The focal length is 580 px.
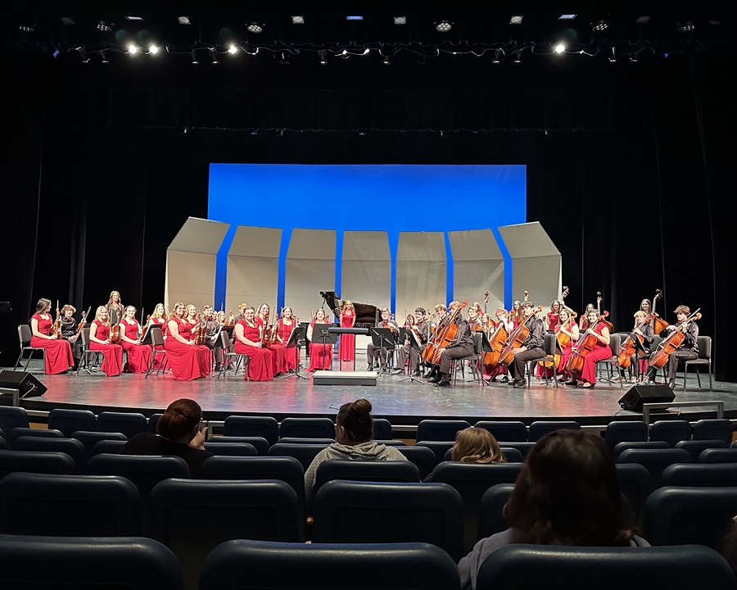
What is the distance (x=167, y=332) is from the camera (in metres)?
10.0

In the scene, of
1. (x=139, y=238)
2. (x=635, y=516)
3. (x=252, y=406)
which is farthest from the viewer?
(x=139, y=238)

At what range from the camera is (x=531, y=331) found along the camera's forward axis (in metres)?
9.45

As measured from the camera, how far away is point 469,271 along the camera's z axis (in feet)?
52.8

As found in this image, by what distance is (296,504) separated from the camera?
1.79 m

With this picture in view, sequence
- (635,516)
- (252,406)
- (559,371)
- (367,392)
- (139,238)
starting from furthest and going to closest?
(139,238) > (559,371) > (367,392) > (252,406) > (635,516)

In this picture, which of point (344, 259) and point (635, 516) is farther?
point (344, 259)

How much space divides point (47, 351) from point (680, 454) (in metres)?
10.4

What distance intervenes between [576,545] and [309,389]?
7.64 meters

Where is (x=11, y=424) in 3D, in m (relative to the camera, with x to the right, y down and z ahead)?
(-2.86, 1.04, 4.63)

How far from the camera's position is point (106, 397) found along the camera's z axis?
24.1 ft

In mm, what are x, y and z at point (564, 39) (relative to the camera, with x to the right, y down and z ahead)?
(3039, -3952, 8930)

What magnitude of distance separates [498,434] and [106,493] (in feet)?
11.4

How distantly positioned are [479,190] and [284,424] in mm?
13189

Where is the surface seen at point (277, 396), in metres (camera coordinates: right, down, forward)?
(-1.24, 1.37, 7.80)

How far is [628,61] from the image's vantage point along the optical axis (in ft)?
36.2

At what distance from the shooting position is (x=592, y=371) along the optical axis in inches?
373

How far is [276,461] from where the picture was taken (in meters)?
2.40

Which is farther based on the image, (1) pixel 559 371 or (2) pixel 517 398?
(1) pixel 559 371

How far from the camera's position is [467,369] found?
508 inches

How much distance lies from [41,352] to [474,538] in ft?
48.0

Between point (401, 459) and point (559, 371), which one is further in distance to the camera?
point (559, 371)

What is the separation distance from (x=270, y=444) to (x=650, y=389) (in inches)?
171
